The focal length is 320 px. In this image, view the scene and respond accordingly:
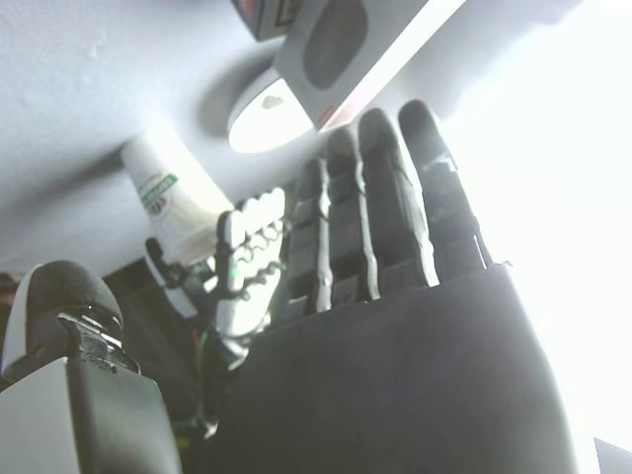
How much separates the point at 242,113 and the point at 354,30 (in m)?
0.178

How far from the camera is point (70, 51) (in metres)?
0.194

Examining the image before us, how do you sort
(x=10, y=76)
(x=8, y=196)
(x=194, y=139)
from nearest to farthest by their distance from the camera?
(x=10, y=76) < (x=8, y=196) < (x=194, y=139)

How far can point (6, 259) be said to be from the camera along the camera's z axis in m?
0.385

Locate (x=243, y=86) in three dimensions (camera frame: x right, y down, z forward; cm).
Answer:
(-10.1, -17.6, 34.6)

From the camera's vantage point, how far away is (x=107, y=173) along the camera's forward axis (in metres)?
0.346

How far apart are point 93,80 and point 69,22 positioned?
53 mm

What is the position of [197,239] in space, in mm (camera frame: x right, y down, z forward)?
(-135, -12, 311)

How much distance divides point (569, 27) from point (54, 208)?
0.632 meters

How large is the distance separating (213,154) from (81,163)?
175 mm

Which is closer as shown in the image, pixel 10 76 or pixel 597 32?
pixel 10 76

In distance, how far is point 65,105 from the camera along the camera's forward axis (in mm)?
229

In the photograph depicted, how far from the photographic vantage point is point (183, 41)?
0.241 metres

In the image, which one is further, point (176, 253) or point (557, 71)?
point (557, 71)

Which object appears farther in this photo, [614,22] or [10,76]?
[614,22]

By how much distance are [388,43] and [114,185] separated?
34.9 centimetres

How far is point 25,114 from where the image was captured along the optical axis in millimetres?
215

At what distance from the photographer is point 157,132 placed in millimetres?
329

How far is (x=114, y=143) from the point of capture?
0.305 metres

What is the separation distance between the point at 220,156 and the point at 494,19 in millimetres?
415

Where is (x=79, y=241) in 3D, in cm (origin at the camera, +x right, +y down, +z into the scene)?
(-37.4, -1.5, 46.6)

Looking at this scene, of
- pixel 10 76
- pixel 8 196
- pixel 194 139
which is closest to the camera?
pixel 10 76

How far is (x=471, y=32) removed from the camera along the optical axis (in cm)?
45.0
